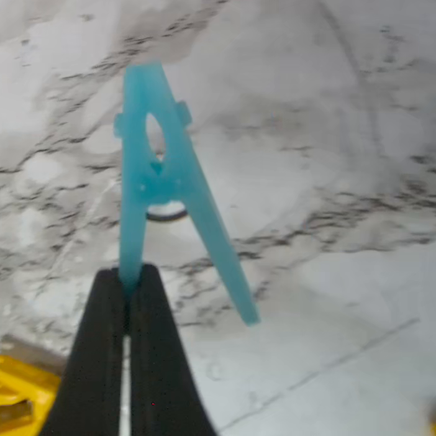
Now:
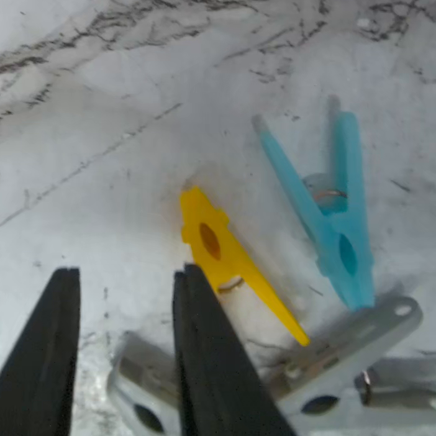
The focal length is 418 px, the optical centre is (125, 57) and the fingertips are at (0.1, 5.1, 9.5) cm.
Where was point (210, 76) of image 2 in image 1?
out of view
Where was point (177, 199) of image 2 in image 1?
[426, 429]
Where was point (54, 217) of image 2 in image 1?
[284, 428]
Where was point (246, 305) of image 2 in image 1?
out of view
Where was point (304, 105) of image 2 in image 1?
out of view
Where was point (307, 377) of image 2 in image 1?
out of view
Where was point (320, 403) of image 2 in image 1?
out of view
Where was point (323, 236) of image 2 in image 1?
out of view
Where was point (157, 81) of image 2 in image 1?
[385, 291]
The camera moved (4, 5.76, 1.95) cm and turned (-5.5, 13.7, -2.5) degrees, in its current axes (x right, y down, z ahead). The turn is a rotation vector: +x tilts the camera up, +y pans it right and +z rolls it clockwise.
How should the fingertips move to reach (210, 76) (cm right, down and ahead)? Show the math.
Same point in image 1: out of view, so can't triangulate
Estimated depth ≈ 15.3 cm
Right of the camera = (x - centre x) * depth / focal length = (210 - 125) * 15.3 / 418 = 3.1 cm
Down from the camera = (y - centre y) * depth / focal length = (76 - 57) * 15.3 / 418 = 0.7 cm
From the fingertips = (right, down, depth) - fingertips = (3.1, 0.7, 15.3) - (0.1, 5.1, 9.5) = (3.0, -4.4, 5.8) cm
Would closing now pinch that exact spot? no
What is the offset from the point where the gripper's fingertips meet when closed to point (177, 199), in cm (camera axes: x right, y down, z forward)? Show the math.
Same point in image 1: (426, 429)
Lens distortion: small, but non-square pixels can throw off triangulation
Estimated depth ≈ 14.9 cm
Right of the camera ≈ 1.9 cm
Down from the camera ≈ 4.7 cm
From the fingertips = (right, down, depth) - fingertips = (1.9, 4.7, 14.9) - (0.1, 5.1, 9.5) = (1.8, -0.4, 5.4) cm
Would closing now pinch that exact spot? no
